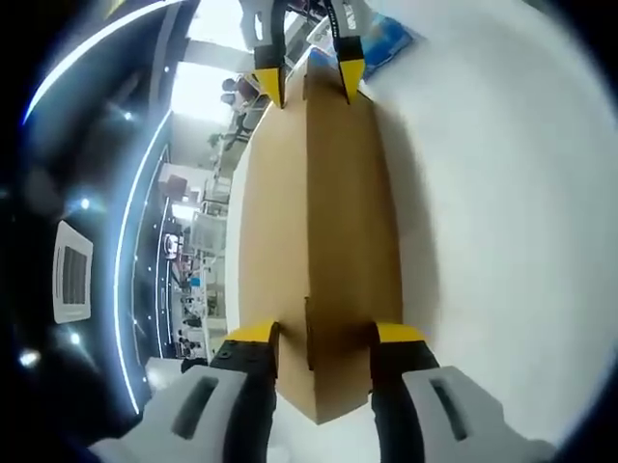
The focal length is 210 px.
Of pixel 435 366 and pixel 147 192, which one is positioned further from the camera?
pixel 147 192

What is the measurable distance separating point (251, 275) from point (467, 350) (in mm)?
178

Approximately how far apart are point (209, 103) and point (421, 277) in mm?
4978

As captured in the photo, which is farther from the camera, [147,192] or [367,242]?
[147,192]

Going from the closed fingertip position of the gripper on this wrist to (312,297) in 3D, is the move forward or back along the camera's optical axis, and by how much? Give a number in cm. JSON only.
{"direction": "back", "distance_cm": 2.9}

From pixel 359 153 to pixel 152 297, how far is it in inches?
230.07

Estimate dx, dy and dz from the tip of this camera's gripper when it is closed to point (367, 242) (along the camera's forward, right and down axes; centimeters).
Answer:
(0.2, 3.2, -4.6)

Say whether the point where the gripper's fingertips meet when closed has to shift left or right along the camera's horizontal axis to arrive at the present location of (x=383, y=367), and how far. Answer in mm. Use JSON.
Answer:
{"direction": "right", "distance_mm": 28}

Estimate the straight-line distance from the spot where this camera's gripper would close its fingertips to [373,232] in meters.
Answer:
0.065

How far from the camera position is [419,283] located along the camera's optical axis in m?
0.136

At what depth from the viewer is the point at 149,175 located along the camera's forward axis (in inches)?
143.16

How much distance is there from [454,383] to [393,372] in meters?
0.025

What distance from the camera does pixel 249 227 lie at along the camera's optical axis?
0.181m

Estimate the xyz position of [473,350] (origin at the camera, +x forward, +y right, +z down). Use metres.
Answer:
(0.090, 0.102, 0.076)

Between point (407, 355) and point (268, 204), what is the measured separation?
0.132 metres

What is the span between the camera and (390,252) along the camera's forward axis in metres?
0.141

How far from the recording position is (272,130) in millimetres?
172

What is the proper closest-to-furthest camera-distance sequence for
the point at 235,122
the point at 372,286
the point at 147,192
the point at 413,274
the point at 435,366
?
the point at 435,366
the point at 372,286
the point at 413,274
the point at 235,122
the point at 147,192

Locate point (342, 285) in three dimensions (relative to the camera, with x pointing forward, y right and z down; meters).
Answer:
(0.107, 0.012, 0.027)

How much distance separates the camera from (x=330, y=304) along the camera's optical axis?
0.100 m

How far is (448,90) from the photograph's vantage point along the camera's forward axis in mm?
110

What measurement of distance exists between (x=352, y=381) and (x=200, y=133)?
5451mm

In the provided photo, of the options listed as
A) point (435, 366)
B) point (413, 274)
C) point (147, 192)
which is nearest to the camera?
point (435, 366)

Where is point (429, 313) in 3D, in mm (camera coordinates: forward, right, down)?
(125, 79, 57)

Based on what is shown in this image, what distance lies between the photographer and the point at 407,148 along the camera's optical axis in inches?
5.88

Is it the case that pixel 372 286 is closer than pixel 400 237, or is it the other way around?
pixel 372 286

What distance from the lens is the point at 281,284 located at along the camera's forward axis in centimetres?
11.9
